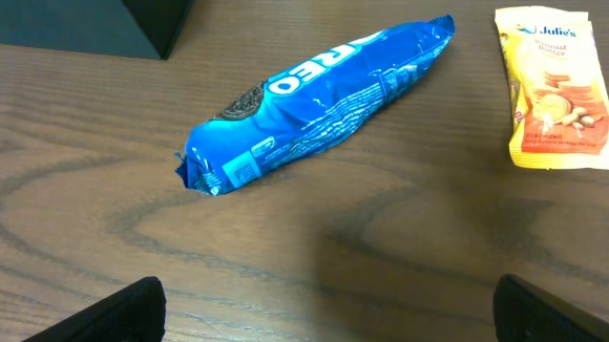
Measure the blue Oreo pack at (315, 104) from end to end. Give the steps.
Real size ≈ 17.2 cm
Opposite edges: (179, 173), (451, 37)
Size in the image = sqrt((451 - 179)^2 + (173 - 37)^2) = 304 px
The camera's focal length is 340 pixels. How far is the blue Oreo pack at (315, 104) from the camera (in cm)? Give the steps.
Depth = focal length * real size / size in the image = 340 * 17.2 / 304 = 19.2 cm
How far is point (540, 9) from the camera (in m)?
0.240
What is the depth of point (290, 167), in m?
0.218
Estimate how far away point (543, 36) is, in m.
0.225
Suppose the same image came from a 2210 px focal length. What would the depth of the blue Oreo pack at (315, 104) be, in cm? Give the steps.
Depth = focal length * real size / size in the image = 2210 * 17.2 / 304 = 125.0 cm
